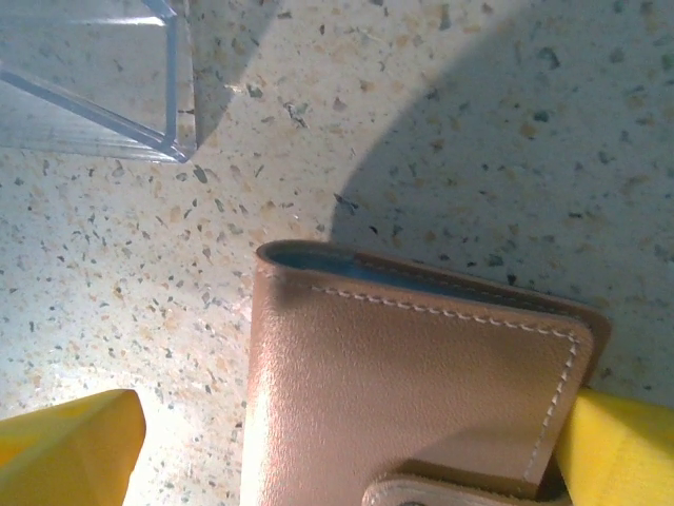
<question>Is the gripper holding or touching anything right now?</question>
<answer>The right yellow finger appears to be against the edge of the wallet-like item, while the left finger is clear of it.</answer>
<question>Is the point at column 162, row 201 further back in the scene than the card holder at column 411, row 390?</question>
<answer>Yes.</answer>
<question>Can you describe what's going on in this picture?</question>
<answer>A metallic pinkish-brown wallet-like item with pale stitching lies on a light speckled surface, between two yellow gripper fingers. Part of a clear plastic object is visible in the upper left corner, and shadows fall across the surface.</answer>
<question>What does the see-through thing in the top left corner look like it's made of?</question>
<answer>Clear, rigid plastic.</answer>
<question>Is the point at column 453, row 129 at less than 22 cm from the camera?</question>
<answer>Yes.</answer>
